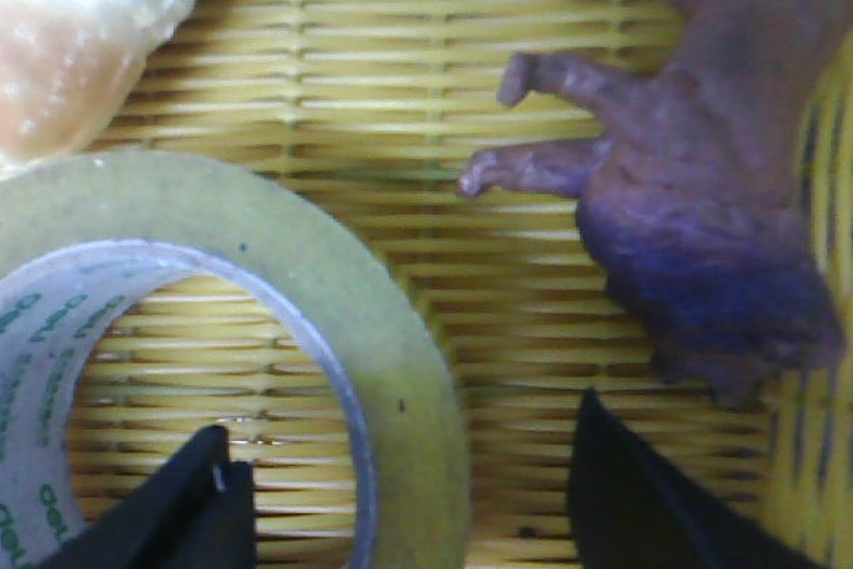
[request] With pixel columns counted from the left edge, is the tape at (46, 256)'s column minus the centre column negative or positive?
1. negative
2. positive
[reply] 1. negative
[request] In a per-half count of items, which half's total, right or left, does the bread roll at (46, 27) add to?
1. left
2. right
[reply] 1. left
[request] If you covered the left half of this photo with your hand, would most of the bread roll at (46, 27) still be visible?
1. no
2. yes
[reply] 1. no
